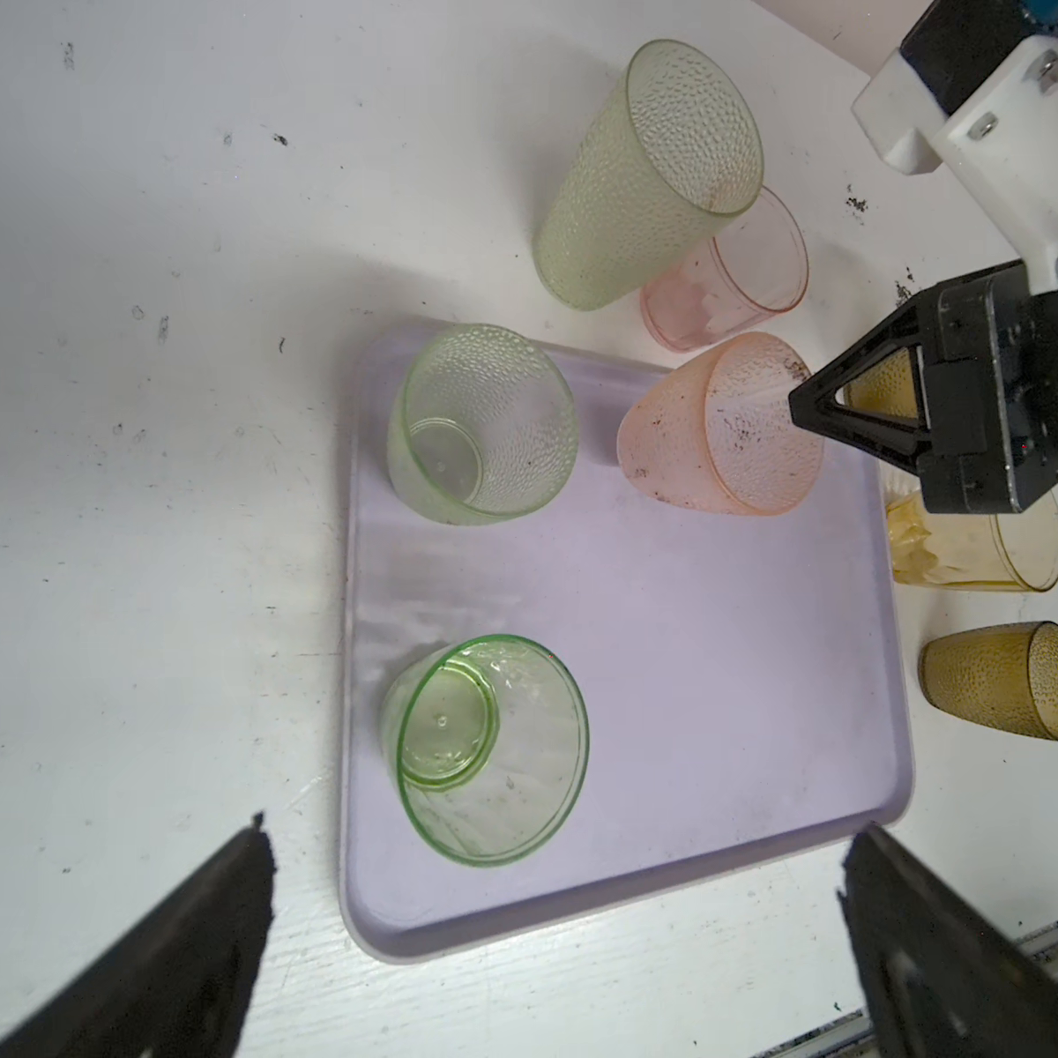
Q: If a printed copy of the photo were rotated by 180 degrees twice, where would the low pink translucent tumbler at x=704, y=292 be, right or left?
A: right
Q: In a selfie-style mirrored version of this photo, is the pale lavender plastic tray at x=715, y=626 on the right side?
A: no
